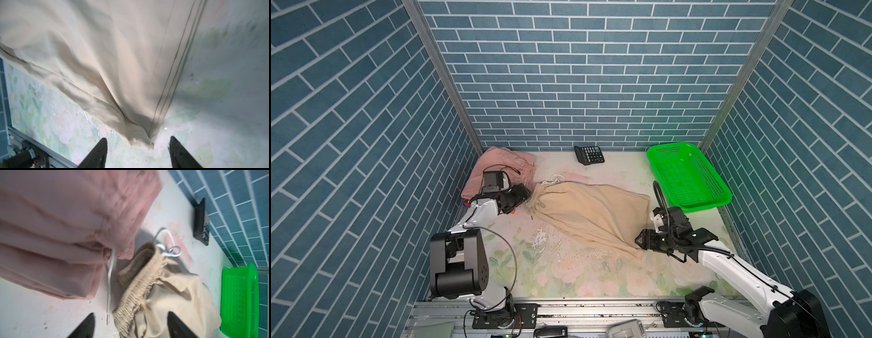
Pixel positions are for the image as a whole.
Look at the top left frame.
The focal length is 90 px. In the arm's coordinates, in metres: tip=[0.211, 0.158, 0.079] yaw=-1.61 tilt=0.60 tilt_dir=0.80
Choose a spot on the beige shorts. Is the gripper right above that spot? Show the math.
Beige shorts: at (101, 58)
Spot straight below the gripper: (154, 118)
Gap right in the picture ≈ -0.087 m
Gap up in the picture ≈ 0.092 m
Picture right, in the arm's axes = (cos(yaw), sin(yaw)) = (cos(-1.61), sin(-1.61)) = (-0.039, -0.999)
Picture up, in the arm's axes = (-sin(yaw), cos(yaw)) = (0.999, -0.039)
Move = gap right * picture right + gap up * picture up = -0.087 * (-0.039, -0.999) + 0.092 * (0.999, -0.039) = (0.095, 0.083) m
New position = tip + move = (0.211, 0.158) + (0.095, 0.083) = (0.306, 0.241) m
Distance to move = sqrt(0.095^2 + 0.083^2) = 0.126 m
Lined up (within 0.02 m)? 0.126 >= 0.02, so no
